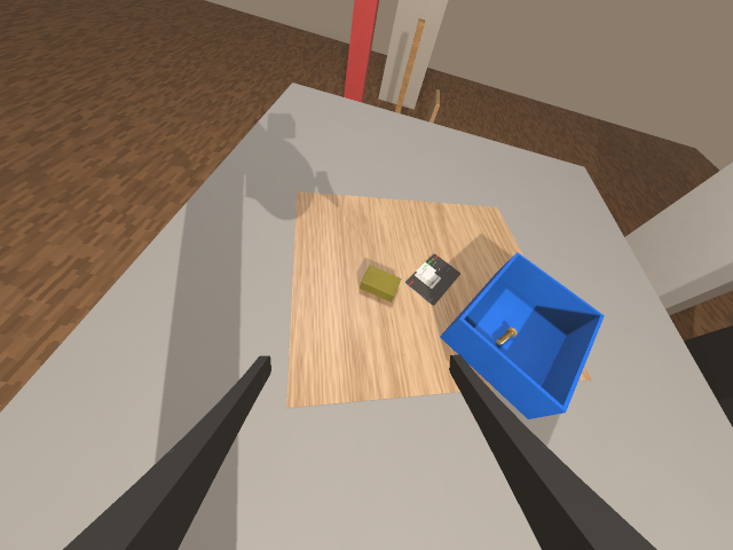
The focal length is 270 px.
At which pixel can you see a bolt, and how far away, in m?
[506, 336], 0.363 m

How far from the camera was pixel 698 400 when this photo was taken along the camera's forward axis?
38.0cm

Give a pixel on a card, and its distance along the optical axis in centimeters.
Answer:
[433,279], 41.2 centimeters

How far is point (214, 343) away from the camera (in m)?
0.301

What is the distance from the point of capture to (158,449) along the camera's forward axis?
241mm

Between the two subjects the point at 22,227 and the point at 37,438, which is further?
the point at 22,227

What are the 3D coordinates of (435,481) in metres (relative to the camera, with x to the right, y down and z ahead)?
(0.069, 0.206, 0.267)

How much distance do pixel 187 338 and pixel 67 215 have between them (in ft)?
5.956

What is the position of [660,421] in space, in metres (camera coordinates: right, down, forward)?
(0.385, 0.191, 0.351)

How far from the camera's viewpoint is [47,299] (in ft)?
3.825

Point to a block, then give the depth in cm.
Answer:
(379, 283), 36.6 cm

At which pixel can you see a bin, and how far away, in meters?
(537, 340), 0.381 meters

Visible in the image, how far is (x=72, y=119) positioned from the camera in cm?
183.4

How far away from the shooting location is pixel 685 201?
1.550m

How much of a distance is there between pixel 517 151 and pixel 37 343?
185.6 centimetres

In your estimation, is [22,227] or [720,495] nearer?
[720,495]

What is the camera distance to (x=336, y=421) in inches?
11.03

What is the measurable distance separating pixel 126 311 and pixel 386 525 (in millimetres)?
349

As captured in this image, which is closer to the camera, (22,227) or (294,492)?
(294,492)

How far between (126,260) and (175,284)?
139.3cm

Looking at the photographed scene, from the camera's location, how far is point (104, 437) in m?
0.239
